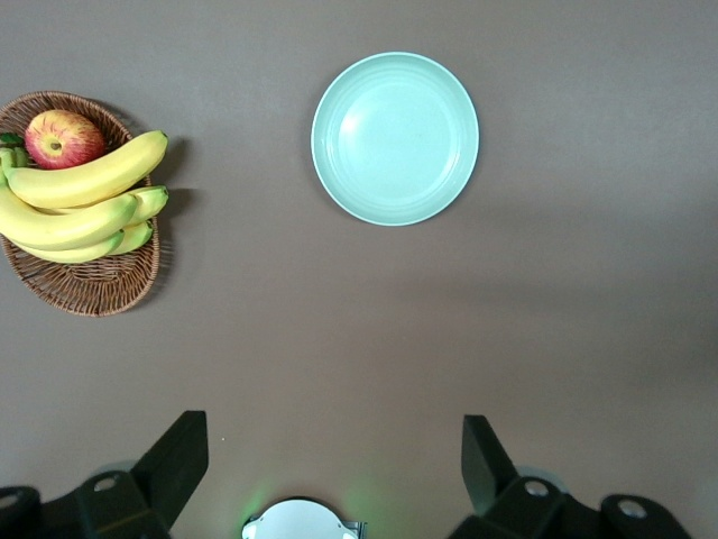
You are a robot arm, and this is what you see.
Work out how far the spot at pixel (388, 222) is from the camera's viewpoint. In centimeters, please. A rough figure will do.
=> 55 centimeters.
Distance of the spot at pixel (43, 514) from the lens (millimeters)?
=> I'd estimate 100 millimeters.
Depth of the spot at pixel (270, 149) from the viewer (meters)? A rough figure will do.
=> I'd estimate 0.55 meters.
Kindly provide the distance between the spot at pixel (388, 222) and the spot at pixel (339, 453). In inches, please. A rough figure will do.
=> It comes to 15 inches.
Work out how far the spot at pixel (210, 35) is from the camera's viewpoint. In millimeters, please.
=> I'd say 509 millimeters.
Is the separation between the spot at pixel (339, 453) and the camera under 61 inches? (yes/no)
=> Yes.
